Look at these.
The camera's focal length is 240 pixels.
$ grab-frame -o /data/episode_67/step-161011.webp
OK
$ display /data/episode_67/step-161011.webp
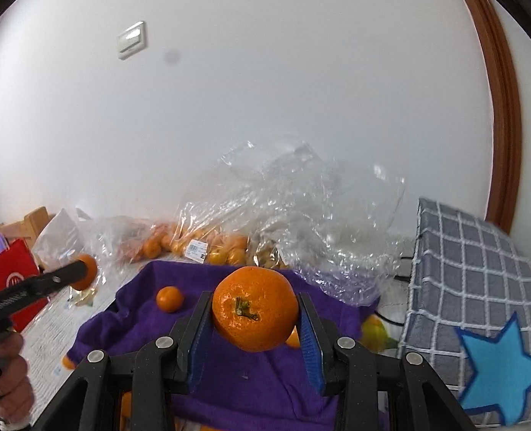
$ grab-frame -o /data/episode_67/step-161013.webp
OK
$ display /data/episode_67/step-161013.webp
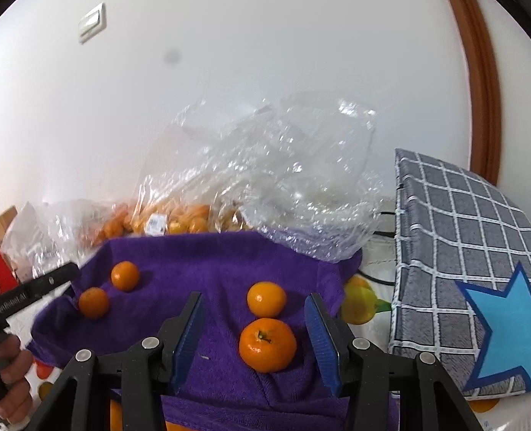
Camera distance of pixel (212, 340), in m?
0.181 m
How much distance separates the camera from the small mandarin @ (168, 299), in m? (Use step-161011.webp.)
0.293 m
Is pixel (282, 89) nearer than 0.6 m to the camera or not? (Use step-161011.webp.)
yes
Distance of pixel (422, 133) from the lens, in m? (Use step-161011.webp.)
0.359 m
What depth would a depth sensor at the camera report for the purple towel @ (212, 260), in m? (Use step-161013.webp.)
0.285 m
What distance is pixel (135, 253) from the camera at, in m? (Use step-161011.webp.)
0.423 m
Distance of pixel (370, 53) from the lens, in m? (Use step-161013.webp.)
0.315 m
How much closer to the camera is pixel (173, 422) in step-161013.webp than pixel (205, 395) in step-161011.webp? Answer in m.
0.068 m
